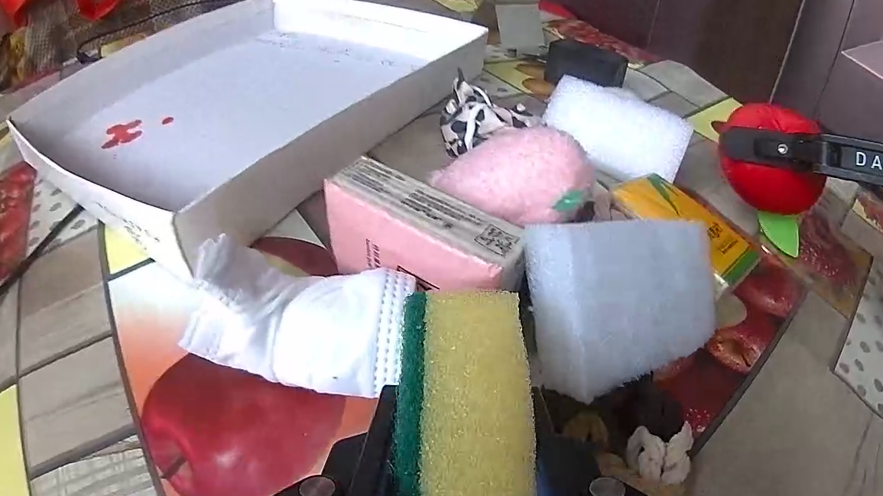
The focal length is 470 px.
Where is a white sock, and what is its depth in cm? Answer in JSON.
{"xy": [297, 325], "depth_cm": 14.1}
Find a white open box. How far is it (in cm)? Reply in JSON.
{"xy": [235, 111], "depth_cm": 28.2}
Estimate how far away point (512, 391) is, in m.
0.101
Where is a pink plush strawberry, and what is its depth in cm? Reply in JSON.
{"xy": [518, 173], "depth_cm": 17.8}
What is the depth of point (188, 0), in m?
0.538
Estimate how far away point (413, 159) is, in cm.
26.6
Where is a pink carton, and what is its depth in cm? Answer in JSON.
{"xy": [419, 234], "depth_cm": 14.8}
